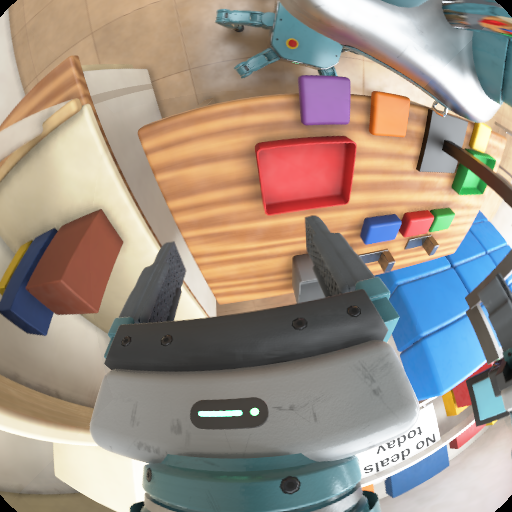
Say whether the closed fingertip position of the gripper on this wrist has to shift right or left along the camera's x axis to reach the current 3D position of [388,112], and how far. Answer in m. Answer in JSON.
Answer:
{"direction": "right", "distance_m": 0.254}

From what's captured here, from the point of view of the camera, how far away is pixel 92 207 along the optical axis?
1.318 ft

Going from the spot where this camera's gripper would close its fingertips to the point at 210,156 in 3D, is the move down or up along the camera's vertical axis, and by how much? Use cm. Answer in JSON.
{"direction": "up", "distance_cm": 17.0}

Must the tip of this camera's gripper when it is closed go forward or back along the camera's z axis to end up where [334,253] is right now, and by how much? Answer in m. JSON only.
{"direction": "back", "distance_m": 0.050}

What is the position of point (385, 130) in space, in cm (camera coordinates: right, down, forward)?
(24.6, -23.8, 29.8)

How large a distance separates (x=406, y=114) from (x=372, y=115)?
0.080 metres

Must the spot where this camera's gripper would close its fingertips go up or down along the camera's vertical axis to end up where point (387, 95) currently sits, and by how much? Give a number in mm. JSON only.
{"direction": "up", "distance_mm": 277}

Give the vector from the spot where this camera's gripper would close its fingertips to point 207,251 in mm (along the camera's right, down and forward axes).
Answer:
(-111, -3, 368)

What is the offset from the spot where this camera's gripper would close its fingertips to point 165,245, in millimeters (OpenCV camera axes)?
(-54, 1, -11)

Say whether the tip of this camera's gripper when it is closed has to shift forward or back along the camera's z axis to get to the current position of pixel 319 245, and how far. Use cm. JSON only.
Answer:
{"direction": "back", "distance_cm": 4.1}

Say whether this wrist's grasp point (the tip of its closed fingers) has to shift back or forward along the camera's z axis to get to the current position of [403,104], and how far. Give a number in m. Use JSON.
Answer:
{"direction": "forward", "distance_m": 0.100}

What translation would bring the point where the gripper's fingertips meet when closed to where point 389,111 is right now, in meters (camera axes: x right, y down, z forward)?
(0.256, -0.257, 0.115)

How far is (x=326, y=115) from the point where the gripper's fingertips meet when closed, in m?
0.290

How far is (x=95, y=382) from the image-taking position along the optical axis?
2.390 ft

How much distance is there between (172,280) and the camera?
0.132 metres

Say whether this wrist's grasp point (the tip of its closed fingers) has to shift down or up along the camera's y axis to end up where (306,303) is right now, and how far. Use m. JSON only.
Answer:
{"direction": "down", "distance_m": 0.024}

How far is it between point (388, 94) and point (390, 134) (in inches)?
3.25

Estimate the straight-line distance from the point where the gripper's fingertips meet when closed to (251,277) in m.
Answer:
0.473

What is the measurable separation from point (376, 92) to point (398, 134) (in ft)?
0.330

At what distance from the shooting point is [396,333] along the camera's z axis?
1.021 m
